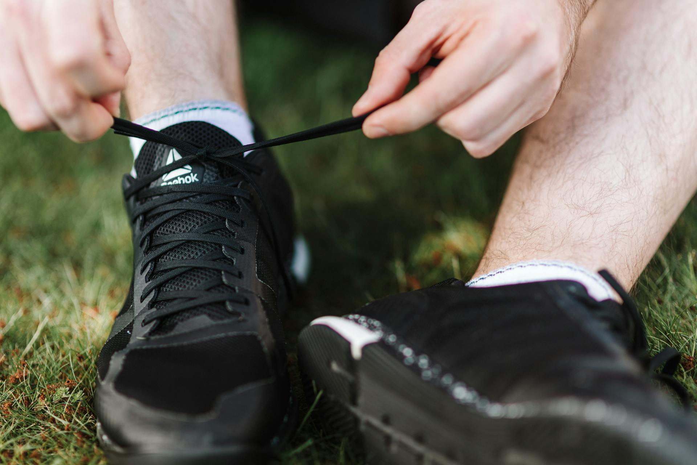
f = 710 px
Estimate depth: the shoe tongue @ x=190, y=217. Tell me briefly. Approximately 44.1 cm.
